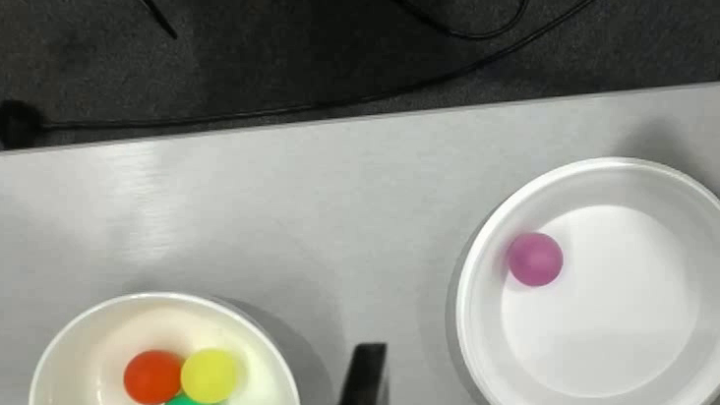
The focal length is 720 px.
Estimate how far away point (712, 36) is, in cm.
124.1
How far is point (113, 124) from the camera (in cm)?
121.2
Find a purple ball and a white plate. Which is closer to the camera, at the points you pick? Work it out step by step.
Purple ball: at (535, 260), depth ≈ 51.4 cm
White plate: at (624, 332), depth ≈ 56.6 cm
Compare the depths: 51.4 < 56.6
Closer to the camera: purple ball
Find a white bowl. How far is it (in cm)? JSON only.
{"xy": [84, 353], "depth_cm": 50.1}
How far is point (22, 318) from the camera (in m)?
0.532
